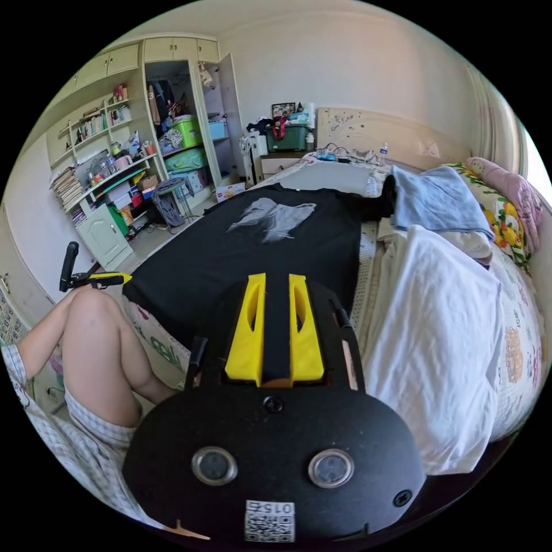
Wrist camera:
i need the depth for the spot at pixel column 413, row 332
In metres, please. It's roughly 0.24 m from the lens.
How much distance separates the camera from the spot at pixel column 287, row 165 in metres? Roughly 2.31 m.
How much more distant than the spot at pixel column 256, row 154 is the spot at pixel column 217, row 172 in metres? About 0.51 m.
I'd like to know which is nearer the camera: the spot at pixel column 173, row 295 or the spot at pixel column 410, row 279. The spot at pixel column 410, row 279, I think.
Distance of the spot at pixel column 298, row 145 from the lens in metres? Around 2.25 m.
